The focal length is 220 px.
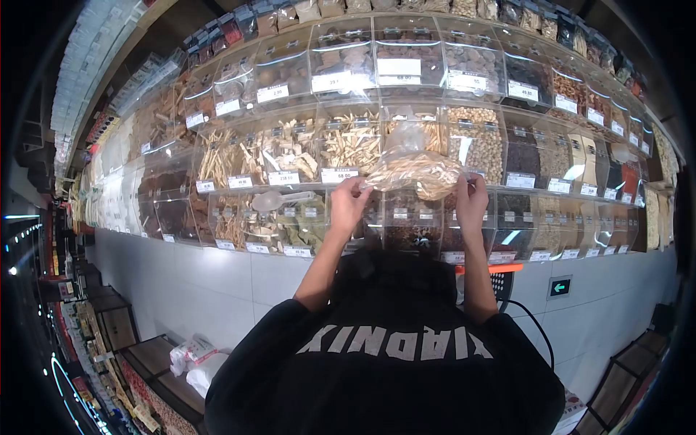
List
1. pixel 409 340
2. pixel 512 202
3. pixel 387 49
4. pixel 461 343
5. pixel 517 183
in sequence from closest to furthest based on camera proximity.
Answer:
1. pixel 461 343
2. pixel 409 340
3. pixel 387 49
4. pixel 517 183
5. pixel 512 202

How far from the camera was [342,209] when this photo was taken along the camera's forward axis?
1.553ft

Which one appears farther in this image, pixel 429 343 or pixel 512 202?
pixel 512 202

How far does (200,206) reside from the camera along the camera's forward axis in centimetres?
89.9

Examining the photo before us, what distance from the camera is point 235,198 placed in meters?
0.80

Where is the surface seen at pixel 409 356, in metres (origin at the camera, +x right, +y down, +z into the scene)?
(0.067, 0.158, 0.221)

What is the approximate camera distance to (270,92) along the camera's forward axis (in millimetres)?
513

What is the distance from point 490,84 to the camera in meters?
0.40

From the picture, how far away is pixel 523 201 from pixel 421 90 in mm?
483

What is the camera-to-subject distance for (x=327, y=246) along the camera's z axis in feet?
1.50

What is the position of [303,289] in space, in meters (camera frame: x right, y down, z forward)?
(-0.099, 0.137, 0.432)

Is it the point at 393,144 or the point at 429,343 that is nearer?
the point at 429,343

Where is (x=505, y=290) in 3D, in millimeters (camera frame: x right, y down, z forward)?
(661, 300, 773)

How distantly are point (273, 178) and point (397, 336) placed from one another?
0.54 metres

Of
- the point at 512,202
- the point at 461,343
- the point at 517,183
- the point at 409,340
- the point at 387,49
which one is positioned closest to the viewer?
the point at 461,343

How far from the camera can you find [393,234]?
2.492 feet

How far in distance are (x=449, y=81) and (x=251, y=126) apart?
68.8 cm

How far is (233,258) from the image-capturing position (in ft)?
5.31

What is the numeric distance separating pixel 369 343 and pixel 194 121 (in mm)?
832

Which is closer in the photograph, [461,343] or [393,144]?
[461,343]

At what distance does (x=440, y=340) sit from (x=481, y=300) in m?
0.20

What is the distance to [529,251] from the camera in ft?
1.85

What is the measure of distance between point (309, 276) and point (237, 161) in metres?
0.53
